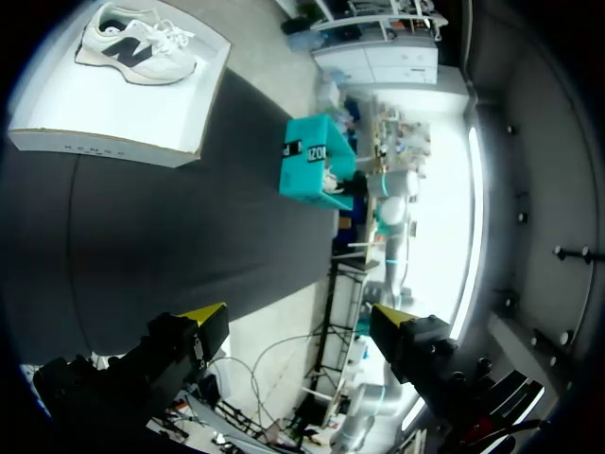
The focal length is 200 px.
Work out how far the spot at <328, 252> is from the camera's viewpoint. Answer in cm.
118.0 cm

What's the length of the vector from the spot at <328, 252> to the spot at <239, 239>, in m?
0.735 m

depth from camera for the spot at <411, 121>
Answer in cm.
283.0 cm

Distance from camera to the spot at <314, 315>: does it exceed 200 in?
nope

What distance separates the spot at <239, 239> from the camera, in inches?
20.9 in

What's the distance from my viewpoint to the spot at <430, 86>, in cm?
206.8 cm

